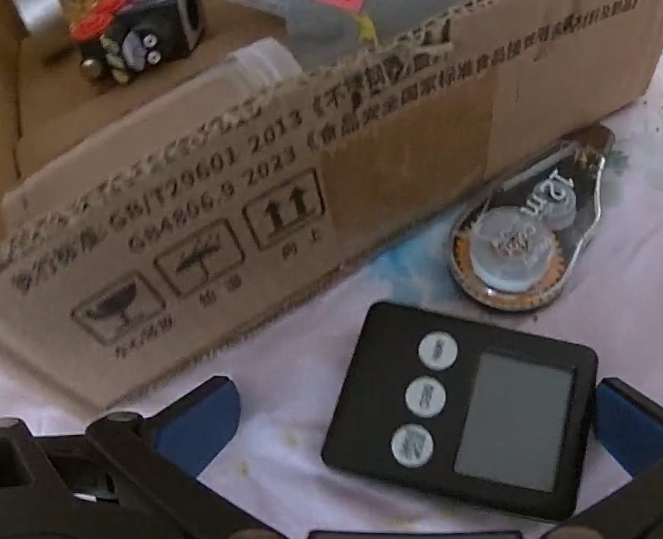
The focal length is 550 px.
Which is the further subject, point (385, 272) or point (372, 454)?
point (385, 272)

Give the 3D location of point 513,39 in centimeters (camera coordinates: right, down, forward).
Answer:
(4.6, -6.0, 12.6)

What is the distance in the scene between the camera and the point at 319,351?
0.526 ft

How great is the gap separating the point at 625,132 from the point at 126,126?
179mm

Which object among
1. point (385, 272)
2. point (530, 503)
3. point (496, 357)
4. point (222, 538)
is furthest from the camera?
point (385, 272)

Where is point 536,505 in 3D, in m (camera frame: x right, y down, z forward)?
(0.050, 0.061, 0.123)

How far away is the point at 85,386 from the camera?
0.139m

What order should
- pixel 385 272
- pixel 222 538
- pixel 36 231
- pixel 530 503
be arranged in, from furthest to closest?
pixel 385 272, pixel 530 503, pixel 36 231, pixel 222 538

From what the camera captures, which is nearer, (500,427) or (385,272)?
(500,427)

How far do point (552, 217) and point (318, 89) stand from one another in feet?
0.301

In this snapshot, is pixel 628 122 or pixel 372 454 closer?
pixel 372 454

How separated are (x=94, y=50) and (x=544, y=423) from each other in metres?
0.212

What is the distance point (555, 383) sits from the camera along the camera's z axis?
0.139 meters

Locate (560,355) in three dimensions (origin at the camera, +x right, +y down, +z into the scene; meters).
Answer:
(0.064, 0.025, 0.143)

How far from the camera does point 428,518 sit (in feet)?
0.432

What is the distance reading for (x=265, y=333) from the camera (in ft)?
0.543

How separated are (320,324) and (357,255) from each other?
2.4 centimetres

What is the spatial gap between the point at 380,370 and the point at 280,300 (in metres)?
0.037

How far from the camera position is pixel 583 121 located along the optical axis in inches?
7.05

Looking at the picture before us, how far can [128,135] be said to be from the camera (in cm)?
13.4

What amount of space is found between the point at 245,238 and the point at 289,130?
31mm

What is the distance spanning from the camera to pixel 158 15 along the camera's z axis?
0.649ft

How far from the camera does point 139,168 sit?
103 millimetres
